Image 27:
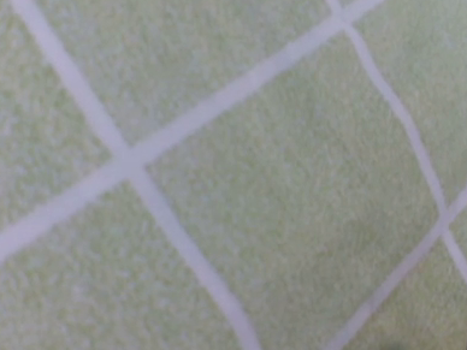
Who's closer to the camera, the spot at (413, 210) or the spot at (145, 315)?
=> The spot at (145, 315).
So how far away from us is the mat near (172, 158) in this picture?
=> 96mm.
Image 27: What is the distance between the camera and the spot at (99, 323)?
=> 86mm.
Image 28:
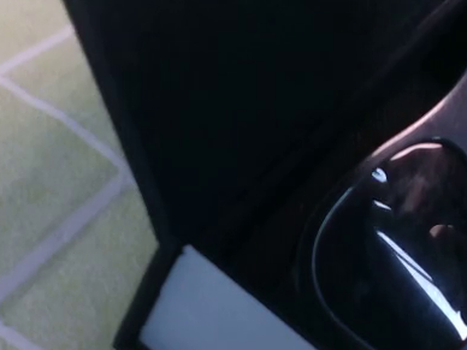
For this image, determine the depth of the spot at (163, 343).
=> 134mm.
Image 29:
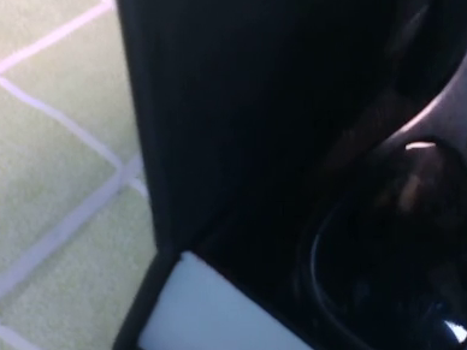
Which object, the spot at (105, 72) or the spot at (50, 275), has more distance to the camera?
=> The spot at (105, 72).
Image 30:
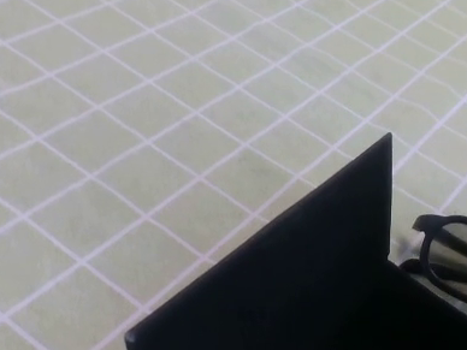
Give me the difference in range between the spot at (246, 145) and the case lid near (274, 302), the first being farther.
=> 187mm.
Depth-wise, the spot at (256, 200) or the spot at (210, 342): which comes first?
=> The spot at (210, 342).
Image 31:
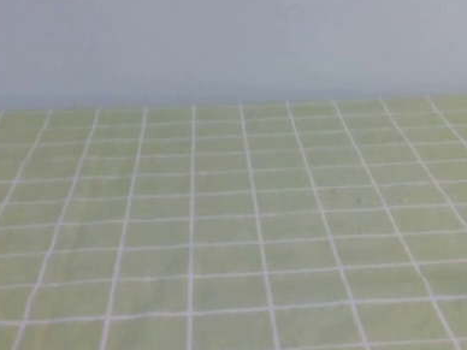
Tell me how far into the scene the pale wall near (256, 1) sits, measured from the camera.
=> 728mm.
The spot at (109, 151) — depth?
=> 686mm.
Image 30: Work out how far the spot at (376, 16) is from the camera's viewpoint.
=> 649mm.
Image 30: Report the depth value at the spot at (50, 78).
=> 479mm.
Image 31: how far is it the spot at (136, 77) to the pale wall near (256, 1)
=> 149mm.
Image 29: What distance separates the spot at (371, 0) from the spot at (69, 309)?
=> 86mm.
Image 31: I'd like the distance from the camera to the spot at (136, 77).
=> 771mm.
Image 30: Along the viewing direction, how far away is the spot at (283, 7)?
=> 626mm.
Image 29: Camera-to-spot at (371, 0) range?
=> 148mm.
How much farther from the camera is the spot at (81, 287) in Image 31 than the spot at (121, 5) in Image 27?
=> 377mm.
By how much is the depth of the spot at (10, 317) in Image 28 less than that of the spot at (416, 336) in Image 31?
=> 274mm.
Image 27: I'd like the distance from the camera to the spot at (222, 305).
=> 96mm.
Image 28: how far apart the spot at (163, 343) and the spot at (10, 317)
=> 29mm.
